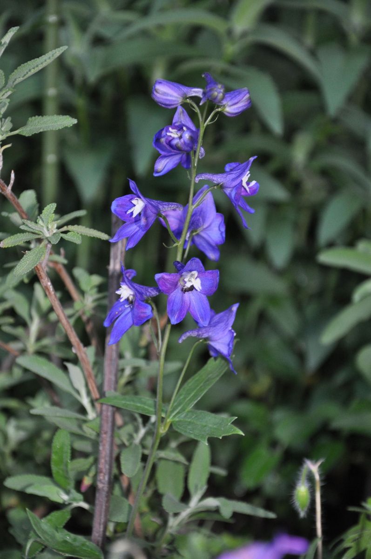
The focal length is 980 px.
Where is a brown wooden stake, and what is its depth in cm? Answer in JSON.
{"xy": [107, 408], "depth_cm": 71.5}
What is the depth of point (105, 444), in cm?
71.6
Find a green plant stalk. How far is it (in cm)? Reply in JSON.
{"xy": [166, 341], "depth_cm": 66.1}
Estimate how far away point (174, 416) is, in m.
0.68
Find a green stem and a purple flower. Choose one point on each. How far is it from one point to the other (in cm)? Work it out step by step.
Green stem: pixel (155, 437), depth ~ 68.3 cm
Purple flower: pixel (130, 306), depth ~ 68.1 cm
Offset across the image ~ 9.3 cm
Depth offset = 68.3 - 68.1 = 0.2 cm
Distance = sqrt(offset across the image**2 + depth offset**2) = sqrt(9.3**2 + 0.2**2) = 9.3 cm
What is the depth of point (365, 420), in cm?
105.5
